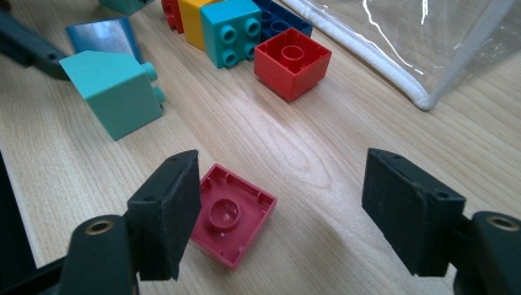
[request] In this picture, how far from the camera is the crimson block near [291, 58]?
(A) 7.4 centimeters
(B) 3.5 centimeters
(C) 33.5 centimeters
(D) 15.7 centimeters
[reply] D
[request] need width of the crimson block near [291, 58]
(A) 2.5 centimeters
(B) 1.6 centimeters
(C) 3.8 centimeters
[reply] C
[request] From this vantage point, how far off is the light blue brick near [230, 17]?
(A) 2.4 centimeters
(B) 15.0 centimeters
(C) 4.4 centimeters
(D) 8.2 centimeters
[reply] B
